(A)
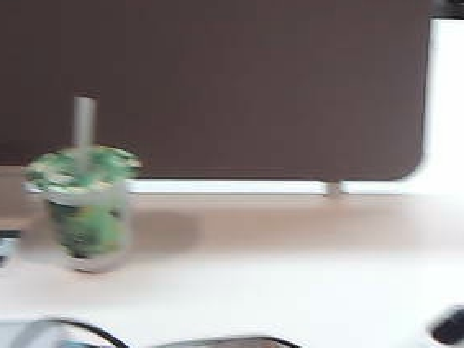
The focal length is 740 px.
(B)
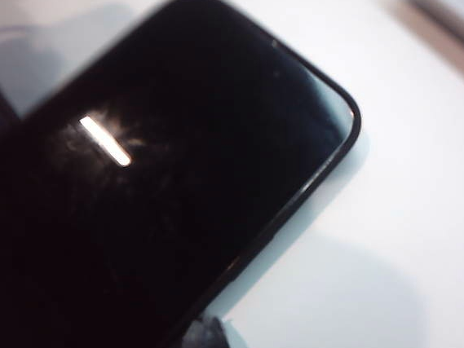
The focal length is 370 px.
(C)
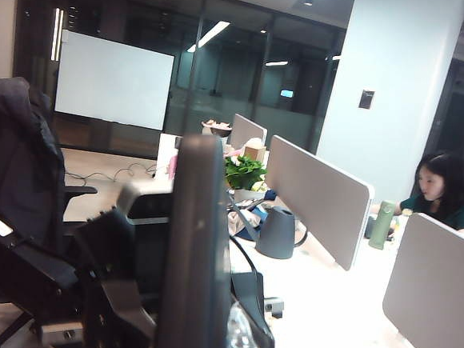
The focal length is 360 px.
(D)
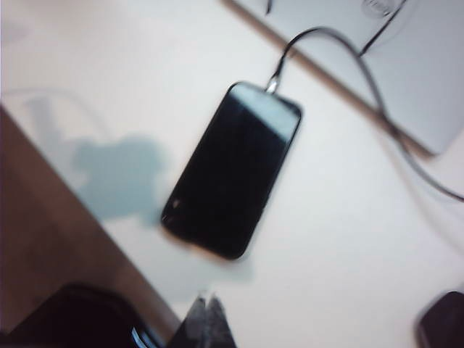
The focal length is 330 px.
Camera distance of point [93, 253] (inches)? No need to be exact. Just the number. 40
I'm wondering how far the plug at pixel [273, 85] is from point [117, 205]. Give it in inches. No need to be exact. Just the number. 8
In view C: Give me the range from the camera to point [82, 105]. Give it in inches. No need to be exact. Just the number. 148
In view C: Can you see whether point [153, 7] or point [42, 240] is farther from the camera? point [153, 7]
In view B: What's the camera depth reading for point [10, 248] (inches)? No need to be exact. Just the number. 5
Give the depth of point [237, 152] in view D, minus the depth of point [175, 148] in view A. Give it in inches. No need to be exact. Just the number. -20
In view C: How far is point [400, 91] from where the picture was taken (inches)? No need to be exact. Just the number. 137
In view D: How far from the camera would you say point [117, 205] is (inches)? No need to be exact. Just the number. 12
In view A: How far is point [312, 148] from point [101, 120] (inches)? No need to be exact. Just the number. 9
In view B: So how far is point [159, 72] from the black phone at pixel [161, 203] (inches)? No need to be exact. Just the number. 2
